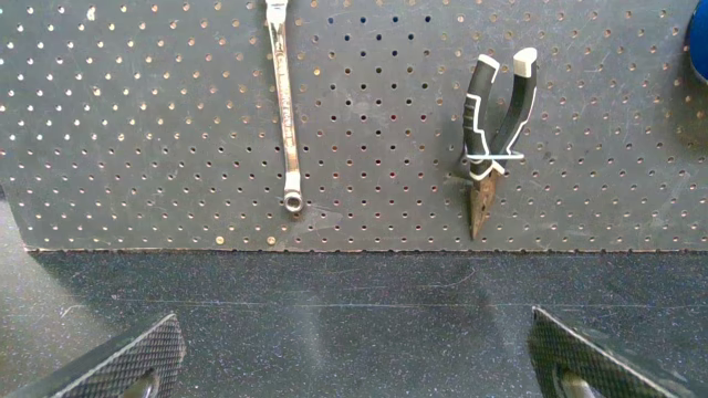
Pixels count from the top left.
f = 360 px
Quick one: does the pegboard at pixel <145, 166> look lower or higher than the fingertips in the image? The pegboard at pixel <145, 166> is higher in the image.
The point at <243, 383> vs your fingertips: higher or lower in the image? The point at <243, 383> is lower in the image.
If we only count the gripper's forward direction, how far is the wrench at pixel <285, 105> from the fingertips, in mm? The wrench at pixel <285, 105>: 236 mm.
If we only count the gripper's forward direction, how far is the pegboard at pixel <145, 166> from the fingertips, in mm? The pegboard at pixel <145, 166>: 234 mm.
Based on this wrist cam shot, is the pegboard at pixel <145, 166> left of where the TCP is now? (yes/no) yes
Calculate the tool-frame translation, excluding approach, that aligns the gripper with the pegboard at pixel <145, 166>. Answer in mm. Go 207 mm to the left and 49 mm down.
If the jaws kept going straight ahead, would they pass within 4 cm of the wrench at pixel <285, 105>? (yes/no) no
